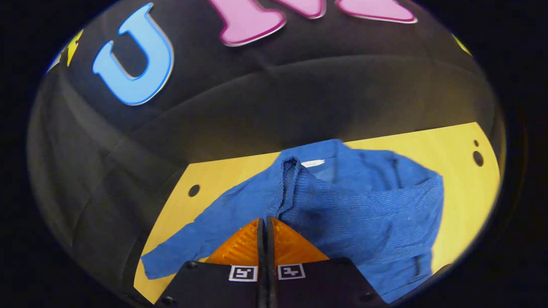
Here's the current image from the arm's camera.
Of pixel column 160, row 156 and the sleeve at column 190, row 246, the one sitting further away is pixel column 160, row 156.
Of pixel column 314, row 146 and pixel column 169, row 137, the one sitting further away is pixel column 169, row 137.
Of pixel column 129, row 142 and pixel column 377, row 139, the one sitting further away is pixel column 129, row 142.
Of pixel column 219, row 87 and pixel column 187, row 169, the one sitting further away is pixel column 187, row 169.
